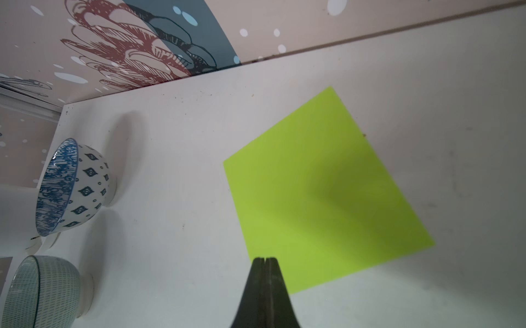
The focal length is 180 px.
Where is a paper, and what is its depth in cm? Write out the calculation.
Position in the image: (326, 214)
Edge pixels: (248, 252), (382, 165)
Size in the image = √((382 - 248)² + (252 - 165)²) = 160 px
True size ≈ 11.6 cm
Distance = focal length × true size / size in the image = 180 × 11.6 / 160 = 13.1 cm
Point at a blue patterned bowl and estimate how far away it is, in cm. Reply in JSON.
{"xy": [79, 182], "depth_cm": 21.2}
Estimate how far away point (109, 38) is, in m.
0.239
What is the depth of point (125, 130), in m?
0.295
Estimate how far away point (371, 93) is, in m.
0.131
